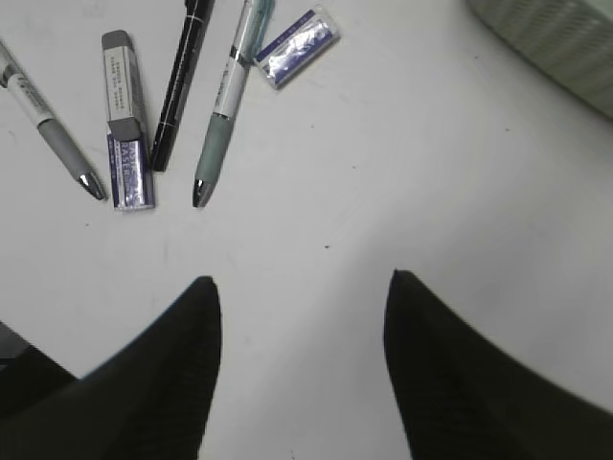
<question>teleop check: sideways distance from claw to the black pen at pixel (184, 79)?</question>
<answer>6.5 cm to the left, roughly.</answer>
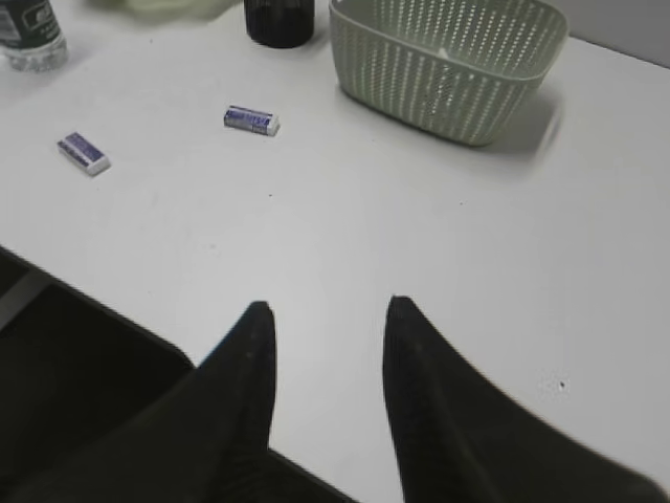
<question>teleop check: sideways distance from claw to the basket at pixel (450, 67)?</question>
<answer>10.4 cm to the right, roughly.</answer>
